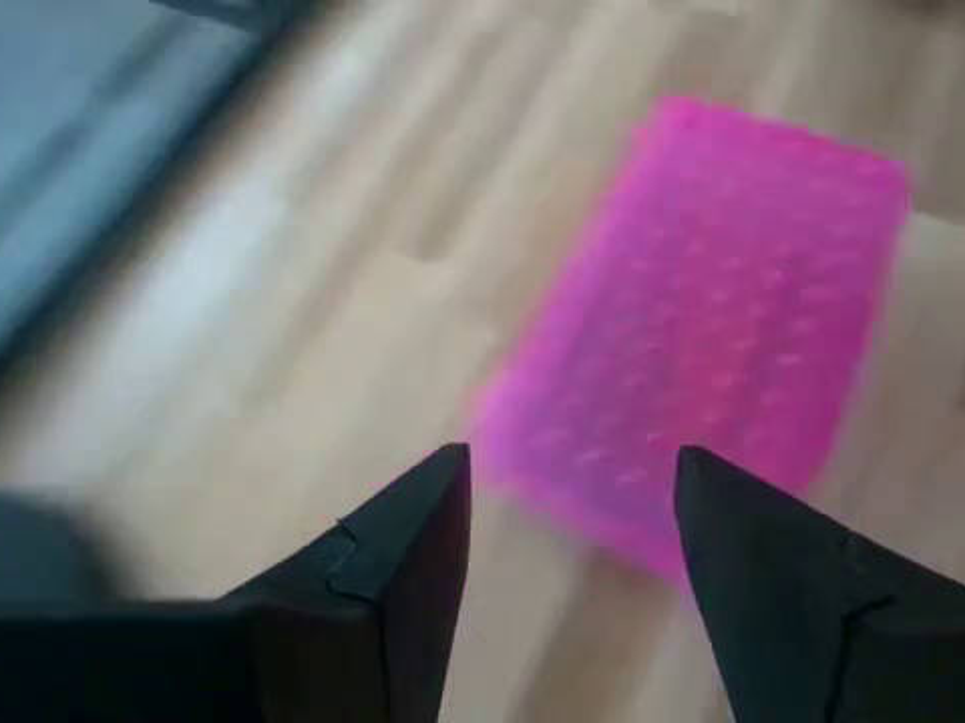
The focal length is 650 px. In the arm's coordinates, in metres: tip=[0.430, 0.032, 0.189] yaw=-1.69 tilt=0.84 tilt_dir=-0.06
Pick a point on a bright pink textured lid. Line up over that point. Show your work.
Bright pink textured lid: pixel (700, 320)
Where the gripper would land: (579, 619)
Gap right in the image ≈ 0.051 m
Gap up in the image ≈ 0.102 m
Image right, in the arm's axes = (cos(yaw), sin(yaw)) = (cos(-1.69), sin(-1.69)) = (-0.119, -0.993)
Image up, in the arm's axes = (-sin(yaw), cos(yaw)) = (0.993, -0.119)
Move = gap right · image right + gap up · image up = 0.051 · (-0.119, -0.993) + 0.102 · (0.993, -0.119) = (0.095, -0.063) m
Target = tip + move = (0.430, 0.032) + (0.095, -0.063) = (0.525, -0.031) m
Length of the move = √(0.095² + (-0.063)²) = 0.114 m
Lined up to begin with (within 0.02 m)? 0.114 ≥ 0.02, so no
